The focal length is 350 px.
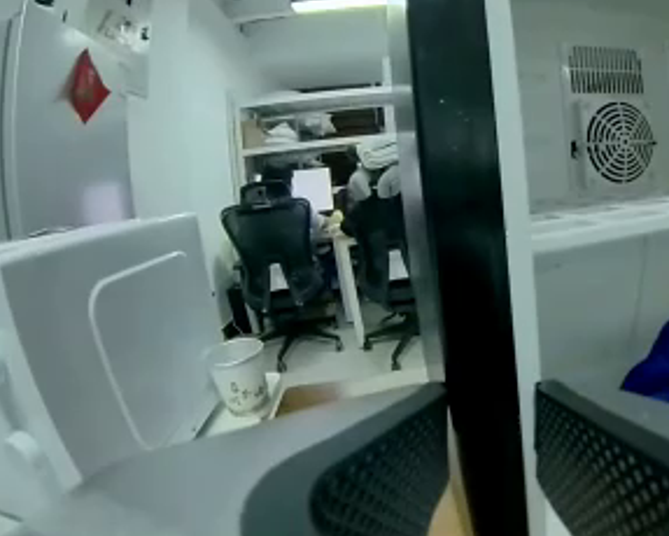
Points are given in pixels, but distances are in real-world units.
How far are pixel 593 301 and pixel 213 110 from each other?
10.847 ft

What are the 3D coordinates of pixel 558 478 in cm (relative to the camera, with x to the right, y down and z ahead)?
(5.5, 6.2, 7.9)

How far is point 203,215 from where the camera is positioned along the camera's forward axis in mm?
2795

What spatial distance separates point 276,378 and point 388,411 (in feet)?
1.652

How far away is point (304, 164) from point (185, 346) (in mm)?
3217

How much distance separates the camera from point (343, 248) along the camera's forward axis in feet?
8.194

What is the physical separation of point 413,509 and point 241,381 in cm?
39.3

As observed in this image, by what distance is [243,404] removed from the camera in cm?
46.2

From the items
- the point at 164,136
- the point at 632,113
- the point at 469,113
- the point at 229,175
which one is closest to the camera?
the point at 469,113

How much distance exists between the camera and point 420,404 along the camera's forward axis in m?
0.095

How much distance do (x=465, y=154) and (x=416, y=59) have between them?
0.093 ft

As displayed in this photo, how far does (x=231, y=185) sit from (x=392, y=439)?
3.471m

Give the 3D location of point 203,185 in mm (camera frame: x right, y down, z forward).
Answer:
(-1023, -598, 2826)

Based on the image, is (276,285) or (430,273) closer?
(430,273)

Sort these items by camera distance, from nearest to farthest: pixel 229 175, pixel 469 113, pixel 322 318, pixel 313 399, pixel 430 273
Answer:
pixel 469 113
pixel 430 273
pixel 313 399
pixel 322 318
pixel 229 175

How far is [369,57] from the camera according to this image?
11.016ft

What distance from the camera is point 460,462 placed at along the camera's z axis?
4.29 inches

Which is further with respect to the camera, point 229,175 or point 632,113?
point 229,175

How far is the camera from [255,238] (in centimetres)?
225.6

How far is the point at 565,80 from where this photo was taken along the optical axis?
23.8 centimetres

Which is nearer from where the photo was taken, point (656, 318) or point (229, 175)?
point (656, 318)

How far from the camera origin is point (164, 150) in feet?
7.102

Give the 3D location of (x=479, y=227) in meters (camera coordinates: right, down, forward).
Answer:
(0.037, -0.010, 0.086)
